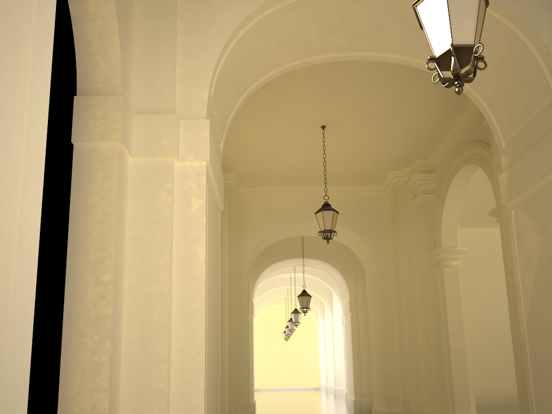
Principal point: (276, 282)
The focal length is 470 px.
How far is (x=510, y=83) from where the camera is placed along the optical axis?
18.0 feet

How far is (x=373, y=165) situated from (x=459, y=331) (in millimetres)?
4569

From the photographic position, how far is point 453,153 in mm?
10396

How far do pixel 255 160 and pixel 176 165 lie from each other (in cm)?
725

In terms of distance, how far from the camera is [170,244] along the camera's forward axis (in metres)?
4.26

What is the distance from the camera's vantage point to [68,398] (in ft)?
12.2

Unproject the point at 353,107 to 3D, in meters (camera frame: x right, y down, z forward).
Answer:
(1.52, -3.42, 9.21)

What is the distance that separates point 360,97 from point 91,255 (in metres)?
6.72

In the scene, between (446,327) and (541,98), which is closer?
(541,98)

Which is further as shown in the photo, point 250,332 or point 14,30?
point 250,332

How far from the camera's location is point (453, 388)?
1044cm

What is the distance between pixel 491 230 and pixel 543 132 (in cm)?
1393

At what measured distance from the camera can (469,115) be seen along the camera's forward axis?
9.41 m

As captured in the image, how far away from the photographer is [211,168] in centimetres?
468

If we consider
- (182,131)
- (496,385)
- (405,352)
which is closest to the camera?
(182,131)

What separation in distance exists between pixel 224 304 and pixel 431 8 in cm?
941

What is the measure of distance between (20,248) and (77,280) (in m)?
2.99

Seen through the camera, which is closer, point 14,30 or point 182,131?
point 14,30

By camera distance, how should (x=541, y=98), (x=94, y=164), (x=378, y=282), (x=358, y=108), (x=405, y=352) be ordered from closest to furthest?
(x=94, y=164) → (x=541, y=98) → (x=358, y=108) → (x=405, y=352) → (x=378, y=282)

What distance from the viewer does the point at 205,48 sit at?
473 centimetres

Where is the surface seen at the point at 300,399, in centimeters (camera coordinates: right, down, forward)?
(125, 597, 2412)

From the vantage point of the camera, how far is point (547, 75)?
4.94 m

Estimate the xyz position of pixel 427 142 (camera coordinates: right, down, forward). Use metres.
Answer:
(3.45, -3.19, 10.73)
